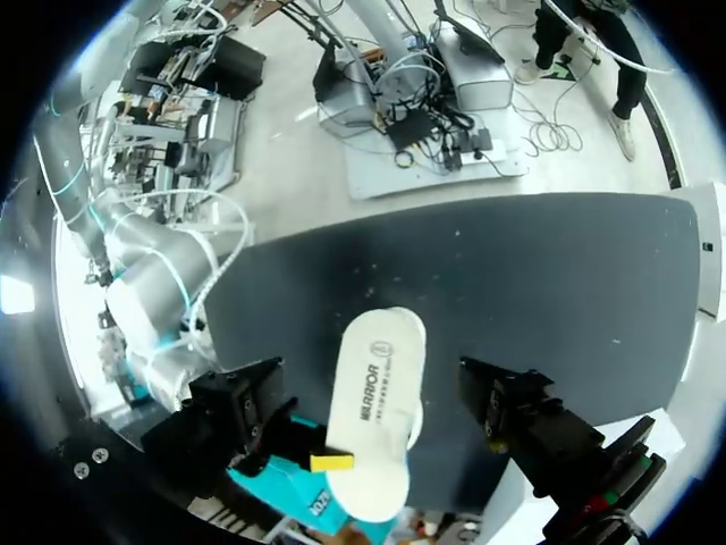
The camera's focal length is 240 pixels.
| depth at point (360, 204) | 113.9 centimetres. |
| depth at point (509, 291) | 26.9 centimetres. |
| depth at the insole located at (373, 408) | 16.9 centimetres. |
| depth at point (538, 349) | 25.9 centimetres. |
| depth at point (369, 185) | 101.5 centimetres. |
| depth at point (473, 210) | 27.4 centimetres. |
